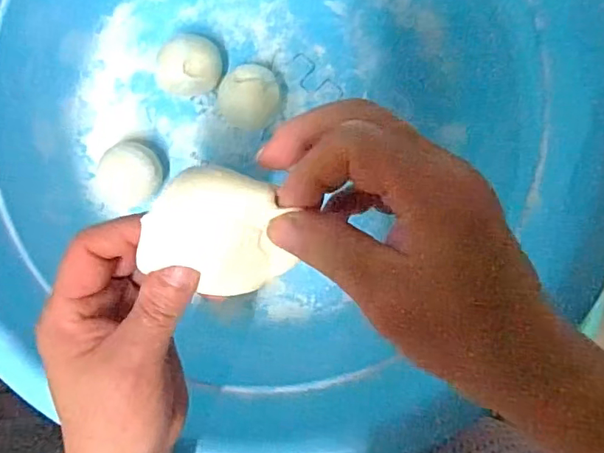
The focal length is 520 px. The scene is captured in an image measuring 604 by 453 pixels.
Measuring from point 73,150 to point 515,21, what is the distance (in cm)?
40.7

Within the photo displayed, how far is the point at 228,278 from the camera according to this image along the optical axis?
25.1cm

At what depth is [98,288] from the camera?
25.0 cm

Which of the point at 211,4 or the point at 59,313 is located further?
the point at 211,4

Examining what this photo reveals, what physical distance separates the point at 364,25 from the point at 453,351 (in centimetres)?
37.0

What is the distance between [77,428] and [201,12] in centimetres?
40.2

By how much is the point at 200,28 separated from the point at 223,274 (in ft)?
1.119

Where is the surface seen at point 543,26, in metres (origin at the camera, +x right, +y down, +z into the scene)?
(0.164, -0.138, 0.374)

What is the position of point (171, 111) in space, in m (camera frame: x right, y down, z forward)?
(-0.132, -0.117, 0.515)

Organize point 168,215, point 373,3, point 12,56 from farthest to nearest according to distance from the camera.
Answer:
1. point 373,3
2. point 12,56
3. point 168,215

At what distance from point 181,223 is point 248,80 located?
0.250 metres

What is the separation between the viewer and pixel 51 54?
0.459m

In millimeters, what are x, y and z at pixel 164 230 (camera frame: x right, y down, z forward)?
(-64, 2, 238)

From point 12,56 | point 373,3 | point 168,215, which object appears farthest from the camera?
point 373,3

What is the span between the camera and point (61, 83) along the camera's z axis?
0.481 m

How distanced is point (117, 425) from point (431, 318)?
0.150 meters

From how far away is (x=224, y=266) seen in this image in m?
0.247

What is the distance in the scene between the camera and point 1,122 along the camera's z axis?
41.9 cm

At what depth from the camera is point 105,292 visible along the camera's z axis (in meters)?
0.257

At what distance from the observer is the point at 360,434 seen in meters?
0.375

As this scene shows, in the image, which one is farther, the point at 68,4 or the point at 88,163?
the point at 88,163

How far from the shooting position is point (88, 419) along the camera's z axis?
244mm
